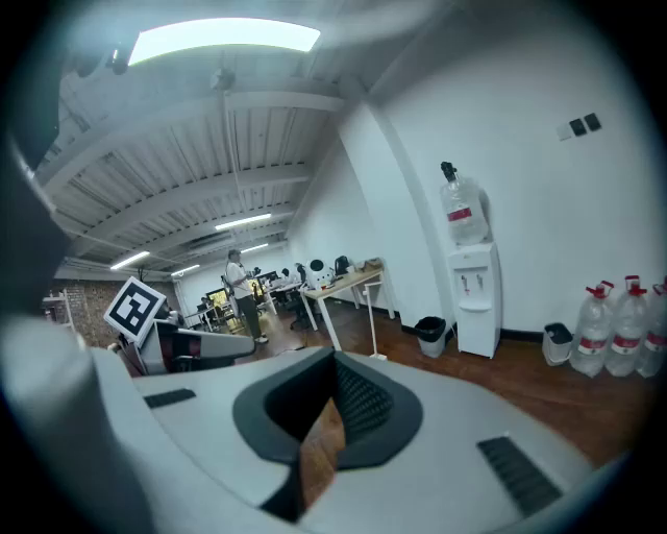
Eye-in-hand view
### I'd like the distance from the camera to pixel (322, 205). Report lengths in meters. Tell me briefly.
It's roughly 2.98 m from the lens.

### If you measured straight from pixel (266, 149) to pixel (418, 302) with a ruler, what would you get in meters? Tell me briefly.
Just about 2.97 m.

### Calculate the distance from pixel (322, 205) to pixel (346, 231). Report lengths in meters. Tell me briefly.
About 0.87 m apart.

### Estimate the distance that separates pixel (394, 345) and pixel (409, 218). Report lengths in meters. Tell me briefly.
Best guess: 1.27 m.

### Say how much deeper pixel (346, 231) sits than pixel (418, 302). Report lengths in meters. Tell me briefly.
Around 1.14 m deeper.

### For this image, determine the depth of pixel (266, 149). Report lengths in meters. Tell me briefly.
Roughly 2.05 m from the viewpoint.

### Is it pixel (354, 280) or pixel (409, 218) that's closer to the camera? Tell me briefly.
Going with pixel (409, 218).

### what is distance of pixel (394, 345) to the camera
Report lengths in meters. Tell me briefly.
1.47 m from the camera.

